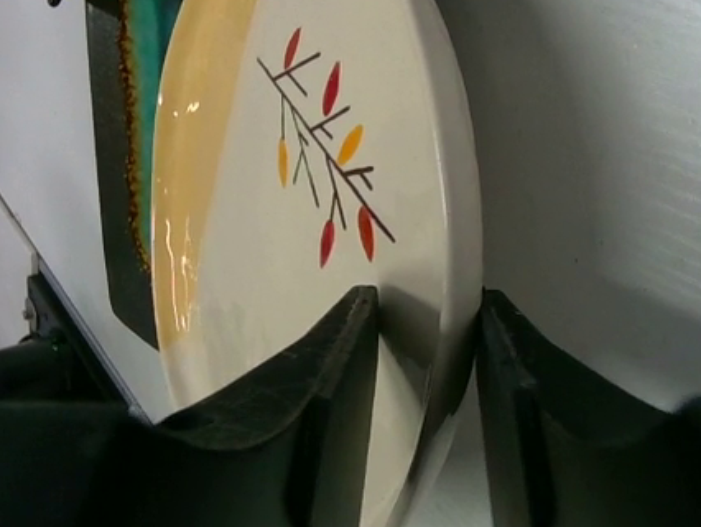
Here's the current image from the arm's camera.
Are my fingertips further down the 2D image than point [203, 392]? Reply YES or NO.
NO

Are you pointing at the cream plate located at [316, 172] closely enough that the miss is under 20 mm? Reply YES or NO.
NO

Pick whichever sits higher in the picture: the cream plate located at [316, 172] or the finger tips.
the cream plate located at [316, 172]

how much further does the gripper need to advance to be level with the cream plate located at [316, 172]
0.050 m

